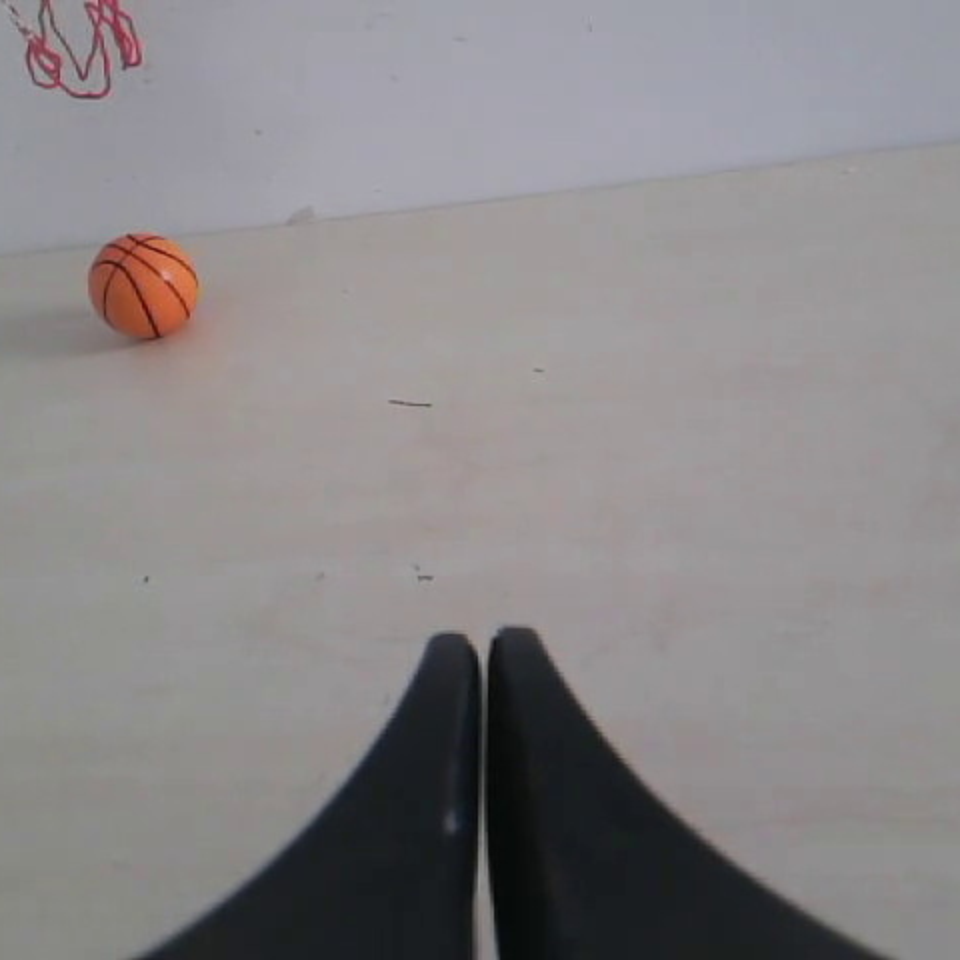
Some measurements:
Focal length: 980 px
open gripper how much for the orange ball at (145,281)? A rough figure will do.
6 centimetres

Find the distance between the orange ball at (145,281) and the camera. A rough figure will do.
54 centimetres

